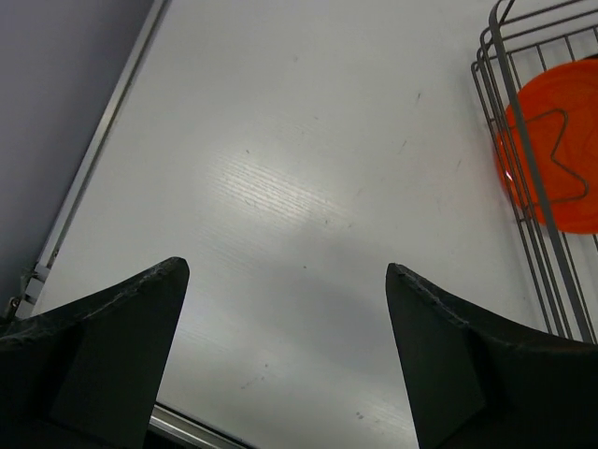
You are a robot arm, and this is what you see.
tcp to the orange-backed plate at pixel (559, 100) along the approach axis, how far
Give it in centimeters. Tell me briefly. Approx. 21.0 centimeters.
Quick sanity check: is the dish rack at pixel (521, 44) closer than 90 centimeters to the end effector tips? True or false? true
Looking at the image, is the orange-backed plate situated on the gripper's left or right? Tell me briefly. Right for the orange-backed plate.
